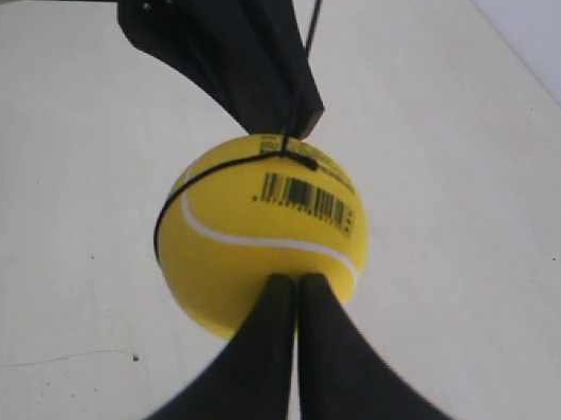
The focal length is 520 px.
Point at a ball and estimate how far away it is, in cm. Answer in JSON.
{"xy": [255, 219], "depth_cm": 11.4}
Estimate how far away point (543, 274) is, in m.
0.448
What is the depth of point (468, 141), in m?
0.545
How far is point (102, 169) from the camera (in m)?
0.427
